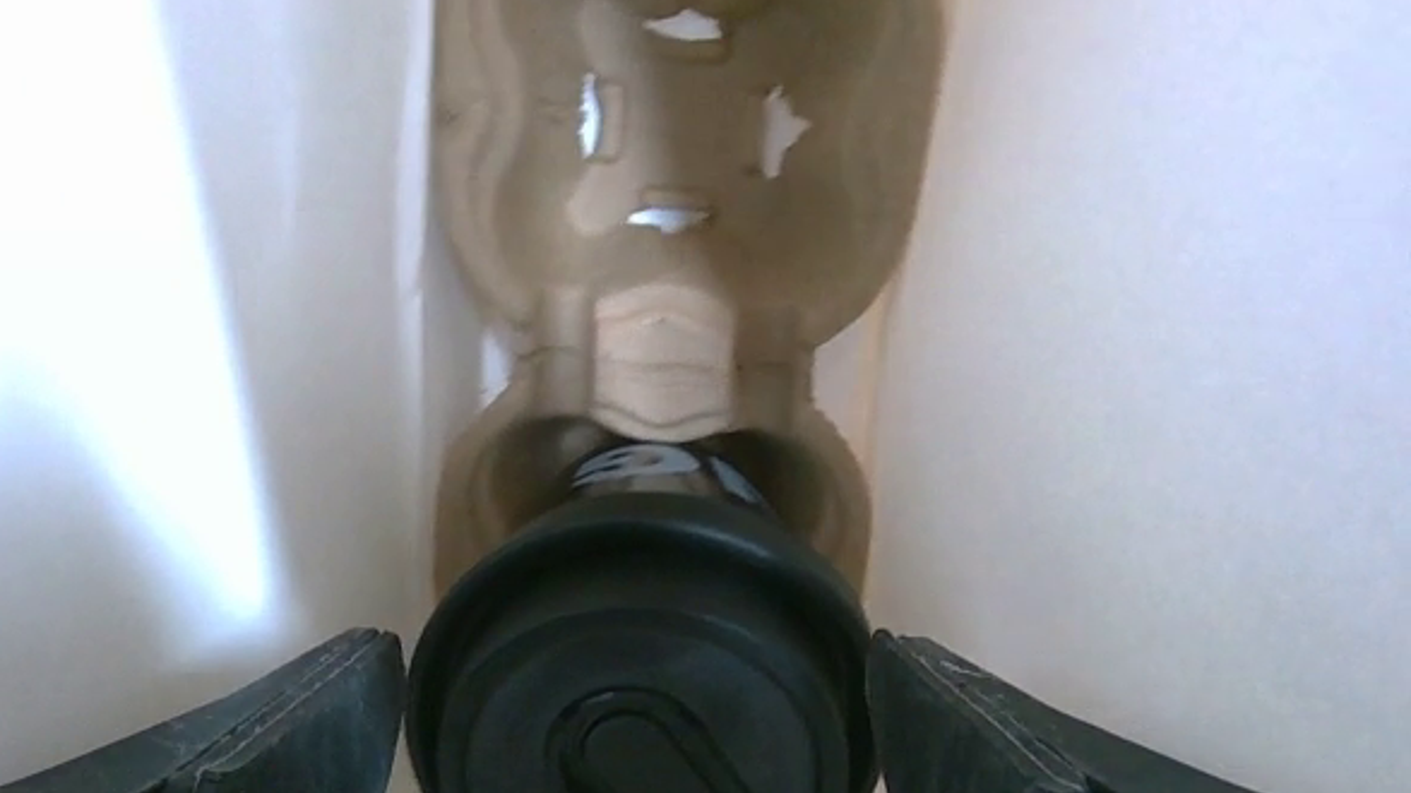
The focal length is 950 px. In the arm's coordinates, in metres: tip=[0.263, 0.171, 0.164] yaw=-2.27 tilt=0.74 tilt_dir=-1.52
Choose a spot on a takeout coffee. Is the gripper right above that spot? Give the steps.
Takeout coffee: pixel (638, 753)
Where the gripper would land: (618, 615)
Offset right in the image ≈ -0.009 m (as if seen from straight overhead; perspective puts the point's pixel right of the landing spot)
Offset up in the image ≈ -0.011 m
Image right, in the arm's axes = (cos(yaw), sin(yaw)) = (cos(-2.27), sin(-2.27)) = (-0.644, -0.765)
Image up, in the arm's axes = (-sin(yaw), cos(yaw)) = (0.765, -0.644)
Move = offset right · image right + offset up · image up = -0.009 · (-0.644, -0.765) + (-0.011) · (0.765, -0.644) = (-0.003, 0.014) m
Target = tip + move = (0.263, 0.171) + (-0.003, 0.014) = (0.260, 0.185) m
Distance to move = √((-0.003)² + 0.014²) = 0.014 m
Lined up (within 0.02 m)? 0.014 < 0.02, so yes
